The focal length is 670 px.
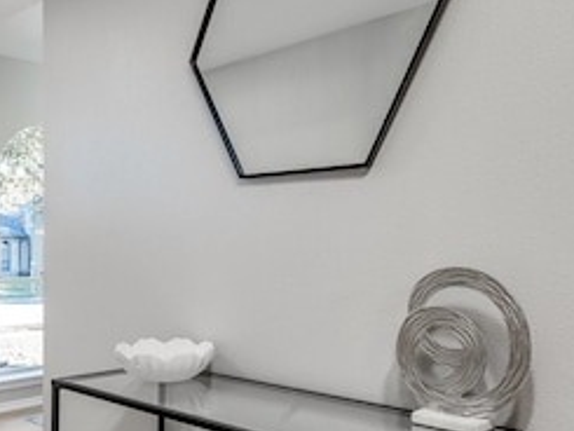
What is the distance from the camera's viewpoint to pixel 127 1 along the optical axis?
6.97 ft

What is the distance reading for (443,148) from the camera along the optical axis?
140 centimetres

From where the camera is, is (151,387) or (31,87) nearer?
(151,387)

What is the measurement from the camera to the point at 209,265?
1862 mm

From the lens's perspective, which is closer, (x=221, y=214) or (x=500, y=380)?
(x=500, y=380)

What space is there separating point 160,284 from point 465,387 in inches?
39.9

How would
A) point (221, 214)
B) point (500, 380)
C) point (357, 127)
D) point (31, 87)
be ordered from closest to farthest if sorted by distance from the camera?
point (500, 380) → point (357, 127) → point (221, 214) → point (31, 87)

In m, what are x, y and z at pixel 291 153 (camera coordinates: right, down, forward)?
(0.00, -0.15, 1.67)

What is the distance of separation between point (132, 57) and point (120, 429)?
1.19 meters

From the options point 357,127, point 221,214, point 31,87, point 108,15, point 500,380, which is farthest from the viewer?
point 31,87

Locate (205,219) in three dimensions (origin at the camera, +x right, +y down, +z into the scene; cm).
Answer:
(-24, 1, 188)

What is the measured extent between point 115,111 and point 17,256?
289 cm

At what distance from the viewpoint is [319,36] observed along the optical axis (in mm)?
1607

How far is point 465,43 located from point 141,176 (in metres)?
1.09

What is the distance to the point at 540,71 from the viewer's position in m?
1.29

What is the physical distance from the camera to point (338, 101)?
1.57 meters

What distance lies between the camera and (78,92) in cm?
229

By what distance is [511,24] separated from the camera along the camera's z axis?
1326 mm

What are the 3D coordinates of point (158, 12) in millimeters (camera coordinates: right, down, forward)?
(-399, -612, 2028)

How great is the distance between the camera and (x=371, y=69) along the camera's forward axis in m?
1.51

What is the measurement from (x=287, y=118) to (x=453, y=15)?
1.53 feet

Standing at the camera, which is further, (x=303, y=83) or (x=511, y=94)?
(x=303, y=83)

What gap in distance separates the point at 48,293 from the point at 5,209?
2438 mm
